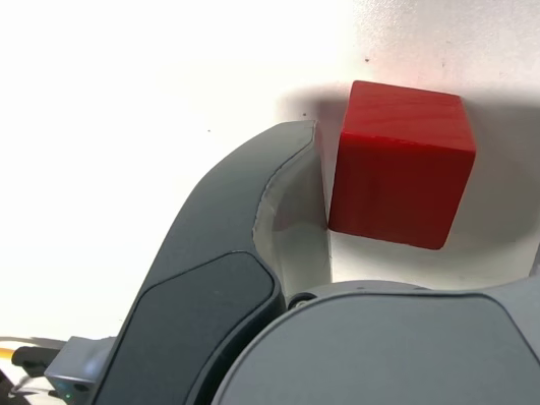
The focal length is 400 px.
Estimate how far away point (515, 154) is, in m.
0.15
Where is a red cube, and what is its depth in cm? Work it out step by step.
Pixel: (407, 150)
Edge pixels: (338, 154), (468, 176)
Span in the image = √((468 − 338)² + (176 − 154)²) = 132 px
True span ≈ 3.7 cm
Distance = focal length × true span ÷ span in the image = 400 × 3.7 ÷ 132 = 11.2 cm
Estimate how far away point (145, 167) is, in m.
0.19
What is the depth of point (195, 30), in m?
0.15
